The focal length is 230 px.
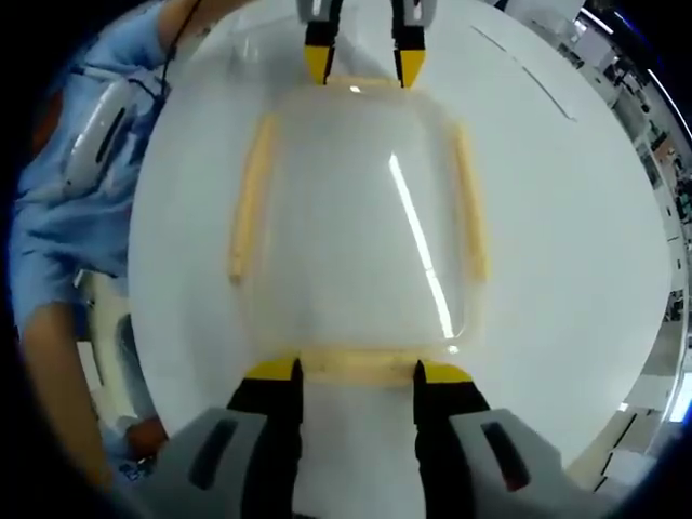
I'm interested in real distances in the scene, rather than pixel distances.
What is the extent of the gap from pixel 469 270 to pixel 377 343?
0.069 m

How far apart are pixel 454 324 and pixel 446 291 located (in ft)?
0.067

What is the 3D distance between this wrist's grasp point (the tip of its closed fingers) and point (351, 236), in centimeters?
7.2

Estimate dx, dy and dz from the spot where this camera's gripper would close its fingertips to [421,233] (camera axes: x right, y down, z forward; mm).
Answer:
(25, -72, 1)

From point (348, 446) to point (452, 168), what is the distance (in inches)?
7.63

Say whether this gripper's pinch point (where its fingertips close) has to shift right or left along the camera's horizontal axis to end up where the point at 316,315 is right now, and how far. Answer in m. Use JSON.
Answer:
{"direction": "left", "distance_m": 0.035}

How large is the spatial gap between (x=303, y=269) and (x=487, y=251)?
11.3cm

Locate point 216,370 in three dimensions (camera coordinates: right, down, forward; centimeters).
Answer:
(-9.0, 6.8, 11.1)

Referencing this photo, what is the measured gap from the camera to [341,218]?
0.129 m

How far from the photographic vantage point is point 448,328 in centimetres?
11.9

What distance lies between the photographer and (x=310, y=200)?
0.431ft

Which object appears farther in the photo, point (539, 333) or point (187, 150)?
point (187, 150)

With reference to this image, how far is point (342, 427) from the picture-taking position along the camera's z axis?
0.108 meters

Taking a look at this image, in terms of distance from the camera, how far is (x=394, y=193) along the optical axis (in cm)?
13.3

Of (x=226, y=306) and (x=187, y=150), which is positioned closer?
(x=226, y=306)

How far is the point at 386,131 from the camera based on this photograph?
0.142 m

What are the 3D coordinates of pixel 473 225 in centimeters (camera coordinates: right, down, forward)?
(7.2, -2.3, 13.1)

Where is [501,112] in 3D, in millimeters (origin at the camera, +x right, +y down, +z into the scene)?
(139, -147, 154)

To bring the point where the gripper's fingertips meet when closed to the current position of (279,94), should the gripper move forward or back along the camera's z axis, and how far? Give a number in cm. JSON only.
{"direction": "forward", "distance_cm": 2.3}

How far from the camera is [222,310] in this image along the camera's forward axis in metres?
0.118

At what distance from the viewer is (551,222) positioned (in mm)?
134

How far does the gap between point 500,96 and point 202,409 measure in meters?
0.388

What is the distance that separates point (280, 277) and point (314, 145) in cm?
9.1

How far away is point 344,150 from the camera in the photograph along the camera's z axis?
0.138 metres
